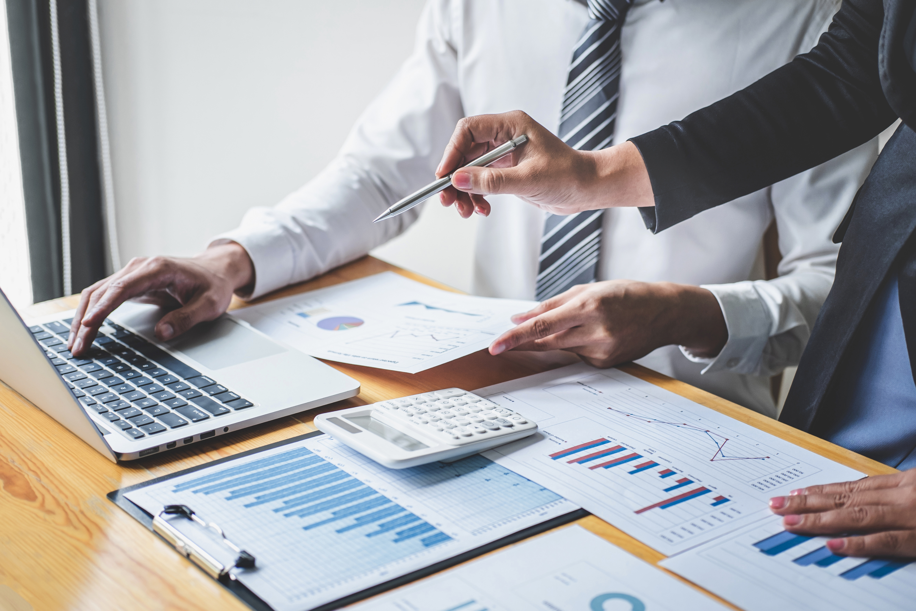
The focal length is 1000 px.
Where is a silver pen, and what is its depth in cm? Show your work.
Location: (448, 179)
Opposite edges: (373, 222), (527, 137)
Span in pixels = √((527 − 373)² + (222 − 137)²) = 176 px
True span ≈ 14.6 cm
Distance from the camera = focal length × true span ÷ span in pixels = 1000 × 14.6 ÷ 176 = 83.0 cm
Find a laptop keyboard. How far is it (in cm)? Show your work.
Location: (136, 381)
Opposite edges: (29, 330), (249, 407)
Span in pixels = √((249 − 29)² + (407 − 330)²) = 233 px
True span ≈ 17.7 cm
Distance from the camera = focal length × true span ÷ span in pixels = 1000 × 17.7 ÷ 233 = 76.0 cm
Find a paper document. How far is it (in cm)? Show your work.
Location: (649, 457)
Opposite edges: (476, 391), (861, 476)
Span in pixels = √((861 − 476)² + (476 − 391)²) = 394 px
True span ≈ 27.4 cm
Distance from the camera = focal length × true span ÷ span in pixels = 1000 × 27.4 ÷ 394 = 69.5 cm
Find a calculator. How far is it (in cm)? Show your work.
Location: (425, 427)
Opposite edges: (315, 425), (535, 423)
Span in pixels = √((535 − 315)² + (425 − 423)²) = 220 px
True span ≈ 15.4 cm
Distance from the camera = focal length × true span ÷ span in pixels = 1000 × 15.4 ÷ 220 = 70.0 cm
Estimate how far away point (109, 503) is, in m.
0.630
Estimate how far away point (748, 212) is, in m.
1.089
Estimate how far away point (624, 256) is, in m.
1.137
